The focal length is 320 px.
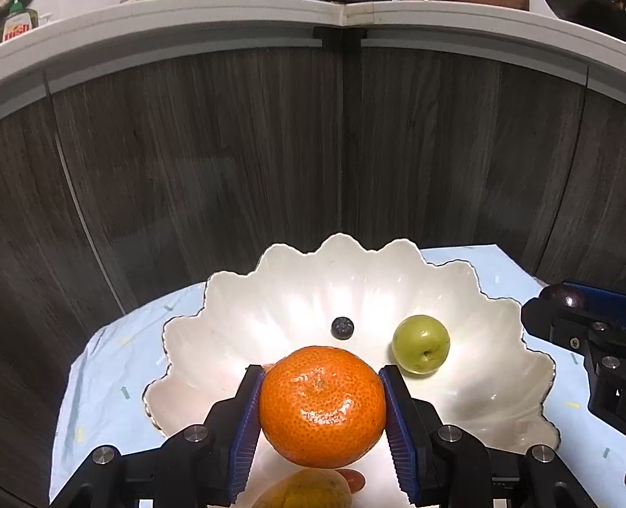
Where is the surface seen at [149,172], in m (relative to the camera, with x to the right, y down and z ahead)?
(-0.192, -0.101, 0.340)

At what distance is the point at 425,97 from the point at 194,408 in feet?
1.565

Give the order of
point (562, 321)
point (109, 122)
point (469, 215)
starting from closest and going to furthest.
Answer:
point (562, 321) < point (109, 122) < point (469, 215)

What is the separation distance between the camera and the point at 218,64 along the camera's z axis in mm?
343

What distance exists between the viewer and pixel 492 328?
0.779 ft

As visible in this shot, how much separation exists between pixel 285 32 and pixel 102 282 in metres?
0.417

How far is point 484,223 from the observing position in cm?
43.8

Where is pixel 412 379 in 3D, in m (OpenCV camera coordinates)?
(0.083, 0.103, 0.244)

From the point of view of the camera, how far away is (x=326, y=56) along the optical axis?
46.1 cm

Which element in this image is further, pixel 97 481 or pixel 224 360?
pixel 224 360

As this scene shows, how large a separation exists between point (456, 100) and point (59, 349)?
24.63 inches

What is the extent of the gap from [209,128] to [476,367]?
1.303 ft

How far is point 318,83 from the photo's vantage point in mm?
474

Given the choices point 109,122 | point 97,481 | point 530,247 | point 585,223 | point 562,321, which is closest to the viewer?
point 97,481

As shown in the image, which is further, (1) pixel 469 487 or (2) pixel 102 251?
(2) pixel 102 251

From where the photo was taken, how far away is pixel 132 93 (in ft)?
0.928

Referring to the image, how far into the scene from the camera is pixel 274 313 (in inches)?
11.29

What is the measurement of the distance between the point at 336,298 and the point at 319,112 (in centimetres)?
34.4

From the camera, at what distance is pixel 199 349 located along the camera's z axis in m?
0.231

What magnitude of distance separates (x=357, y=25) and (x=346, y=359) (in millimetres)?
513

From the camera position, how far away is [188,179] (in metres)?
0.383

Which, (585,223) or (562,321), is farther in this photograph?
(585,223)

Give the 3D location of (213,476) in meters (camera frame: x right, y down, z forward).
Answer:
(-0.023, 0.049, 0.057)
